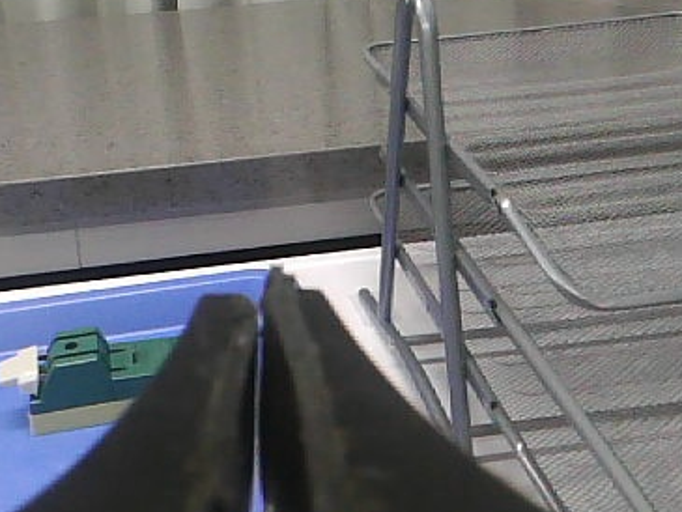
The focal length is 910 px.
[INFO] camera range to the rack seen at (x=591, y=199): 21.2 in
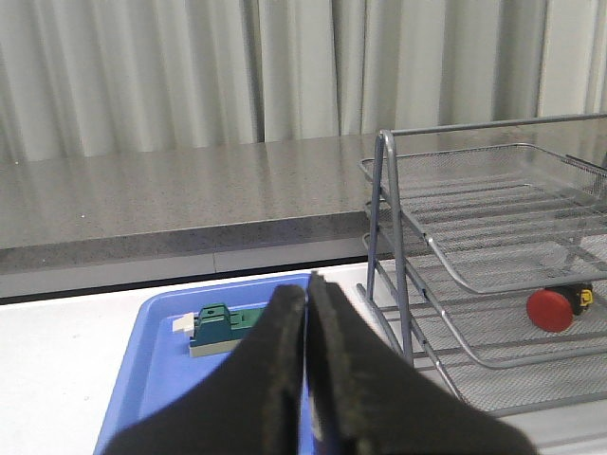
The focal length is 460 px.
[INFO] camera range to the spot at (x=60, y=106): 47.6 in
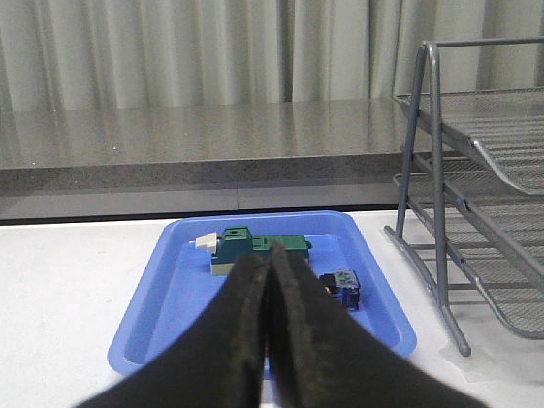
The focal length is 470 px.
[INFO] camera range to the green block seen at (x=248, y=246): 22.5 in
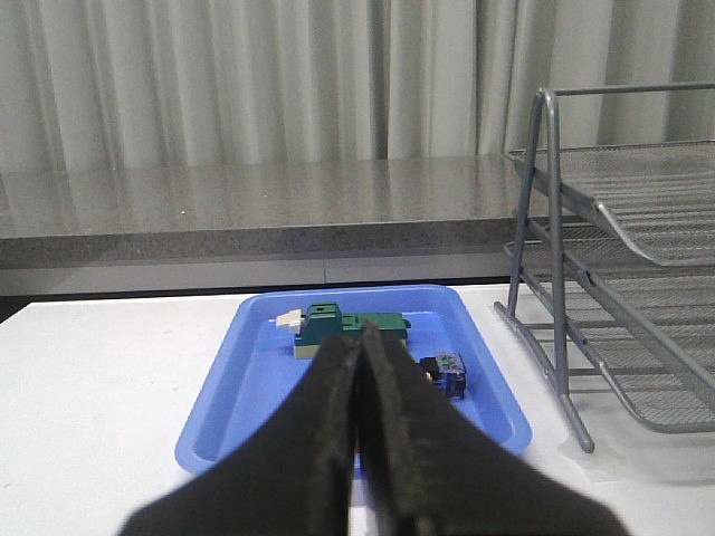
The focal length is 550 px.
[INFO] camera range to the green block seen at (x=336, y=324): 22.3 in
